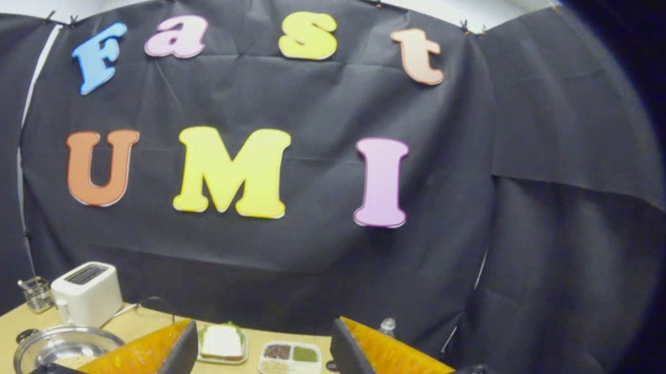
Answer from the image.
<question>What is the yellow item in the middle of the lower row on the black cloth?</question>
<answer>A large letter M.</answer>
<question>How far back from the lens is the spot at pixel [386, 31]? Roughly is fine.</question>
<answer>around 85 centimeters</answer>
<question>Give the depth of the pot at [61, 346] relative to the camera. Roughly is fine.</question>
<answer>around 25 centimeters</answer>
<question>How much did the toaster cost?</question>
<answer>I can't tell the toaster's price from the photo.</answer>
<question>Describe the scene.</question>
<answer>A two-jawed gripper with orange and black fingers faces a table set with a white toaster, a metal bowl, a plate of food and a divided container. Behind the table hangs a black cloth decorated with large colourful letters.</answer>
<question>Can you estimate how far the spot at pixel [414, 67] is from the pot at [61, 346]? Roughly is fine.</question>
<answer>around 141 centimeters</answer>
